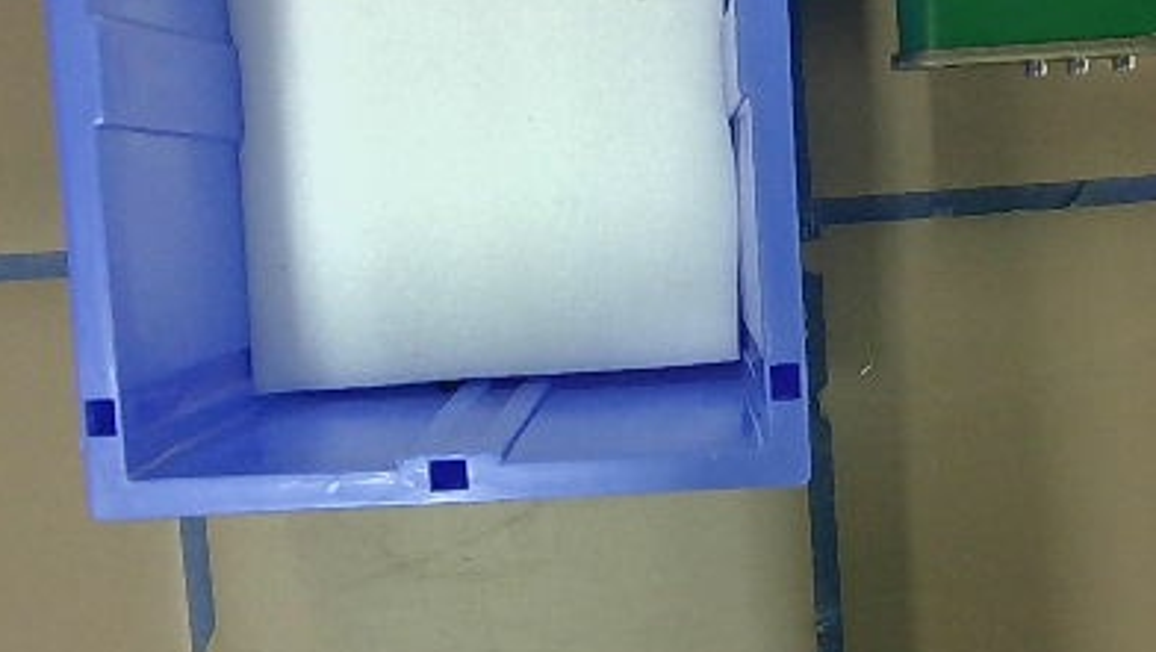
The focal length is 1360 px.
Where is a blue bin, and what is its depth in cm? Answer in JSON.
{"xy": [184, 441], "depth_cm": 42.0}
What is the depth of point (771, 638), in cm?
53.2
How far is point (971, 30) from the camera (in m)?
0.438
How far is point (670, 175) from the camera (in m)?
0.480
